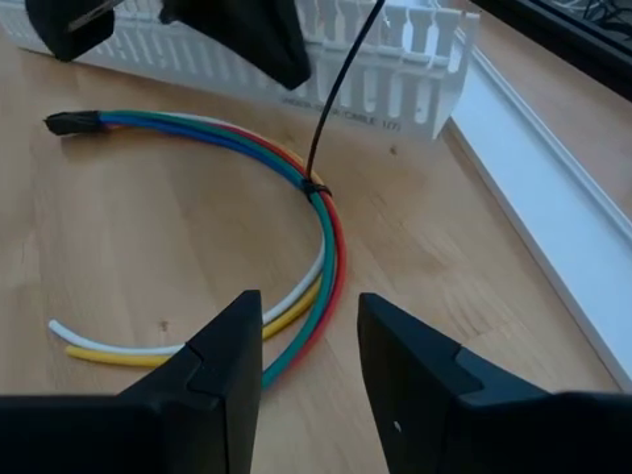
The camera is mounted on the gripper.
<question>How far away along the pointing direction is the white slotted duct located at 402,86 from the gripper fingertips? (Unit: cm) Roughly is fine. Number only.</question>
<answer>14</answer>
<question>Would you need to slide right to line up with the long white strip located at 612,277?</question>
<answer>yes</answer>
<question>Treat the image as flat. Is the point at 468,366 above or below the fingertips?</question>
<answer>below</answer>
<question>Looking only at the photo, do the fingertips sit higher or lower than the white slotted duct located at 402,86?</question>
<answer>lower</answer>
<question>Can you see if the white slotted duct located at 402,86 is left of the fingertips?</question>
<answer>no</answer>
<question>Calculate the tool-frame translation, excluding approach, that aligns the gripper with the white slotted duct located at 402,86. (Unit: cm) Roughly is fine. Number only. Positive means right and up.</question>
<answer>(6, 5)</answer>
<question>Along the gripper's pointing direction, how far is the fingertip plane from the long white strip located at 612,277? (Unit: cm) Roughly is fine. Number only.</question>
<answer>9</answer>
